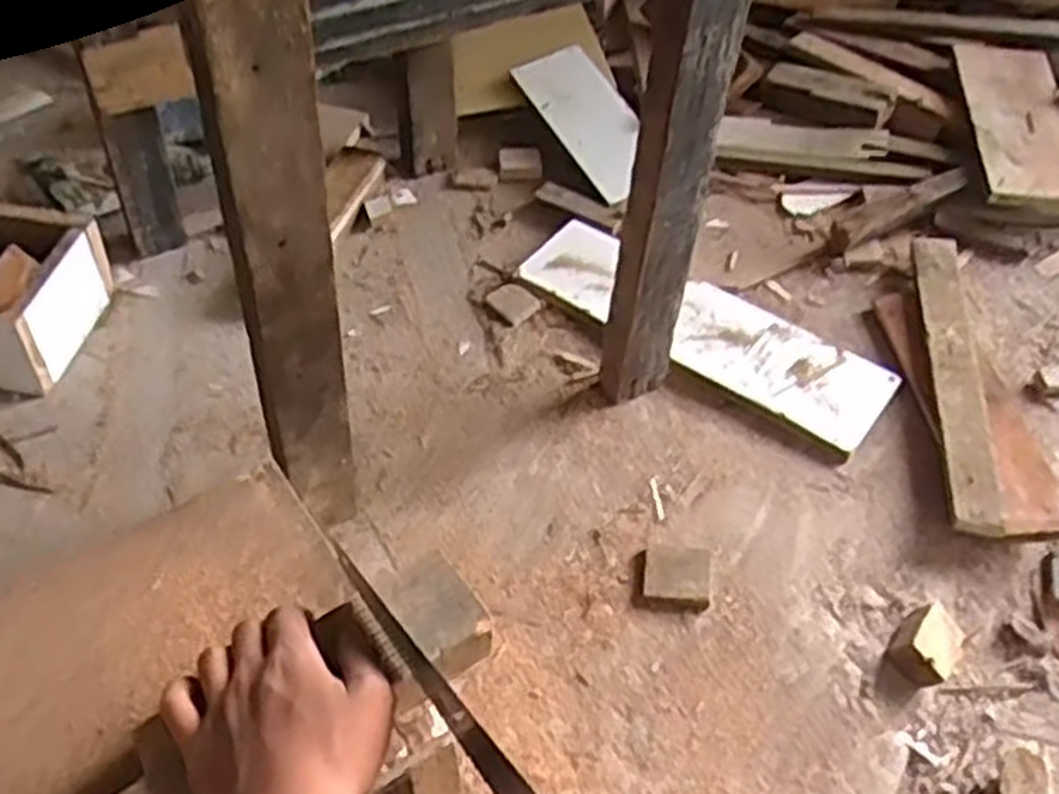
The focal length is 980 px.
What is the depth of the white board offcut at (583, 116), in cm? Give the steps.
Edge pixels: (523, 63), (626, 199)
Real size: about 21.6 cm
Apparent size = sqrt((626 - 523)^2 + (199 - 63)^2) = 171 px
Distance from the camera = focal length * real size / apparent size = 980 * 21.6 / 171 = 123.8 cm
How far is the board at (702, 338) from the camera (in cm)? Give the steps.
Edge pixels: (546, 240), (878, 418)
Real size: about 39.7 cm
Apparent size = sqrt((878 - 546)^2 + (418 - 240)^2) = 377 px
Distance from the camera = focal length * real size / apparent size = 980 * 39.7 / 377 = 103.2 cm
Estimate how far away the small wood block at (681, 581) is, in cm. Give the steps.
Edge pixels: (642, 577), (712, 577)
Real size: about 6.0 cm
Apparent size = 712 - 642 = 70 px
Distance from the camera = focal length * real size / apparent size = 980 * 6.0 / 70 = 84.0 cm
